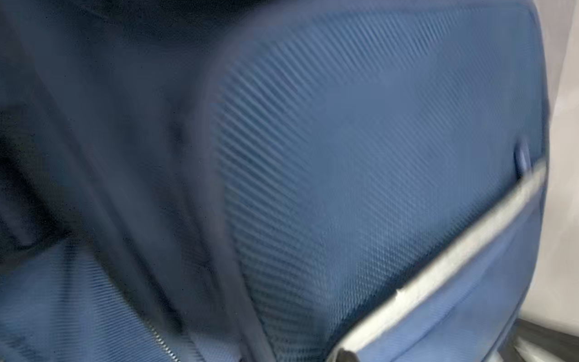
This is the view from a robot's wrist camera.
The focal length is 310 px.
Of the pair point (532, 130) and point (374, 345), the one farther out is point (532, 130).
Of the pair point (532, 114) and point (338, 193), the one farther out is point (532, 114).
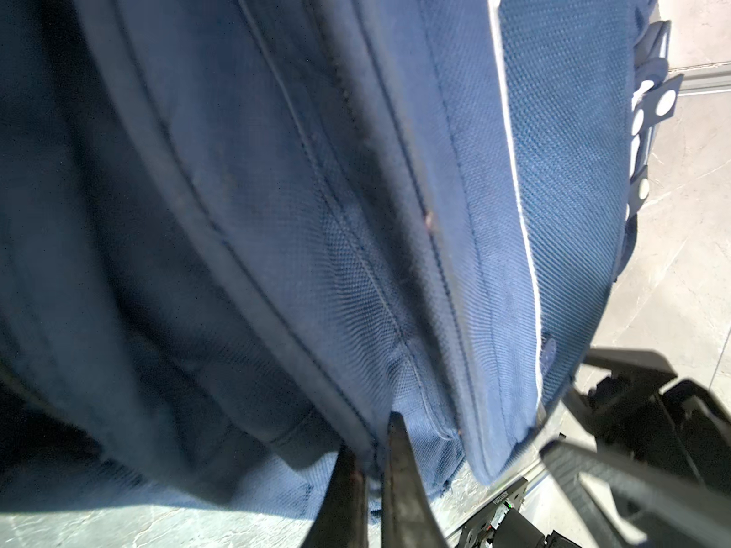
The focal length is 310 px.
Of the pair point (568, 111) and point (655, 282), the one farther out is point (655, 282).
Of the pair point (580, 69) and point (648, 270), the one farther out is point (648, 270).
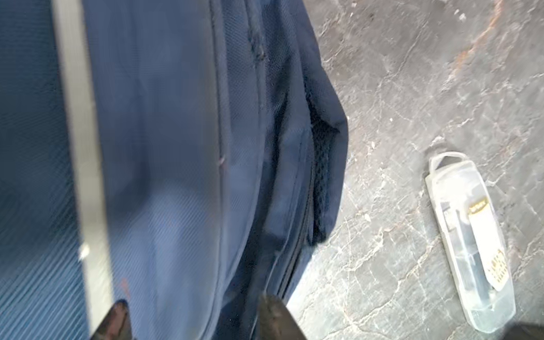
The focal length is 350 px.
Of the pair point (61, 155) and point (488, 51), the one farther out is point (488, 51).
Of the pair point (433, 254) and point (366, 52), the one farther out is point (433, 254).
